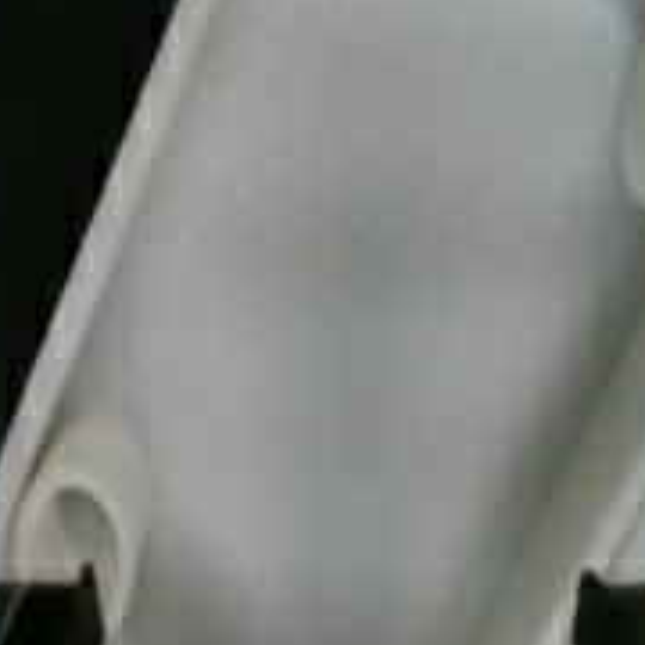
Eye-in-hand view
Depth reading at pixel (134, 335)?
17.6cm

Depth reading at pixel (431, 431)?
18.9cm

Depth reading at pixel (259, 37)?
16.6cm

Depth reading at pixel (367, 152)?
17.4cm

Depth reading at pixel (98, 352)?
17.6cm

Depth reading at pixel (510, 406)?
19.0cm

